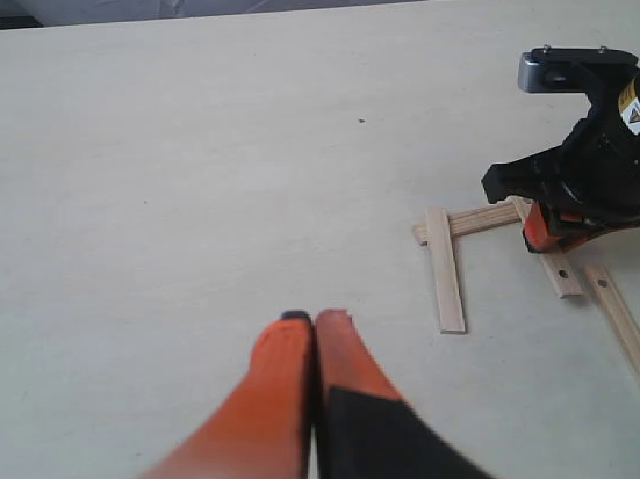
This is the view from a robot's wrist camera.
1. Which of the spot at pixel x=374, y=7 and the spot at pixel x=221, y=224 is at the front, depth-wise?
spot at pixel x=221, y=224
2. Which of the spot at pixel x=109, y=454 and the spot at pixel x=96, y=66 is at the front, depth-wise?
spot at pixel x=109, y=454
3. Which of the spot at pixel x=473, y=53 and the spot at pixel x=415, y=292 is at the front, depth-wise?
spot at pixel x=415, y=292
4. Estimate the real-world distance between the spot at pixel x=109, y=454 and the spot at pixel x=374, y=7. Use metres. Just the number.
0.562
